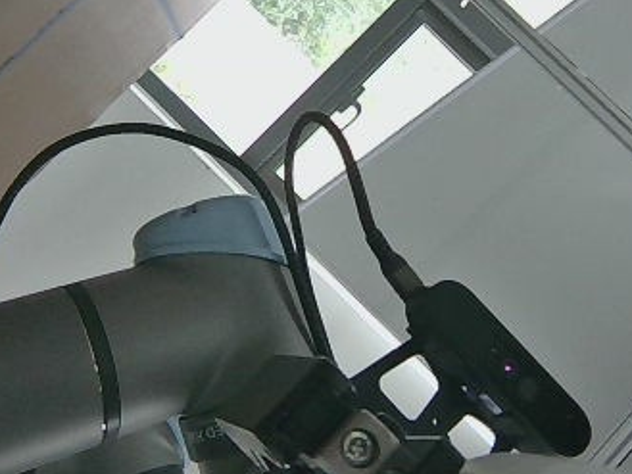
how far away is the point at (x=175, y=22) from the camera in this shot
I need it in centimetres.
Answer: around 129.4 cm
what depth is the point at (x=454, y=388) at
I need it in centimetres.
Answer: around 37.8 cm
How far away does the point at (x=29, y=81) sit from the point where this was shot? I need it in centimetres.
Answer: around 105.7 cm
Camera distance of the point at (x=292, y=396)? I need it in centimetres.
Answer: around 31.9 cm
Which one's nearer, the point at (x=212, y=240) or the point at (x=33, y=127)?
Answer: the point at (x=212, y=240)
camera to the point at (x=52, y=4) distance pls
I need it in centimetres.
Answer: around 94.2 cm
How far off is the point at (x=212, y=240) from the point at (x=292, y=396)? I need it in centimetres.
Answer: around 18.0 cm
